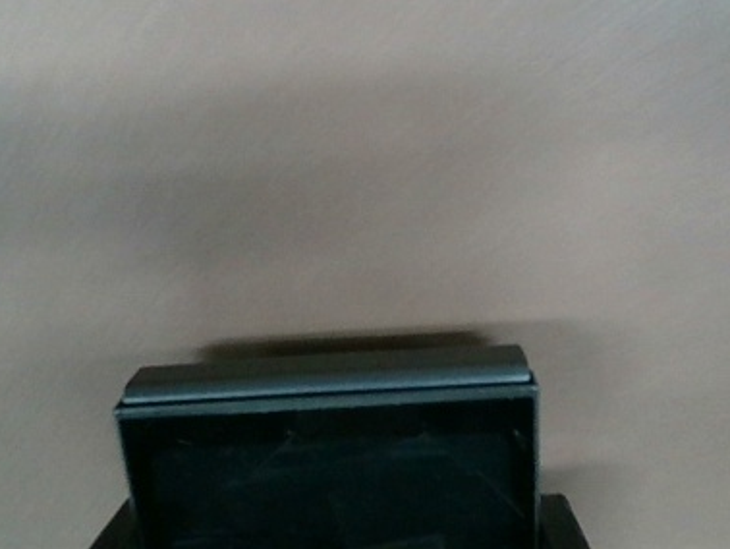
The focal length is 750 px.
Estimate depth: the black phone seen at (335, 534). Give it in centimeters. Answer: 13.5 cm
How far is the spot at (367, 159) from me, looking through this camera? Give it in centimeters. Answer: 14.0 cm
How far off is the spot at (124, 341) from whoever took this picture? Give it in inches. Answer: 6.0 in
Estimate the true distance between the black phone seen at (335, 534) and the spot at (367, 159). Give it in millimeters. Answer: 68 mm
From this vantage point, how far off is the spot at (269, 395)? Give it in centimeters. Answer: 12.9 cm
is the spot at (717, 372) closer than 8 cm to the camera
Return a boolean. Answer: false
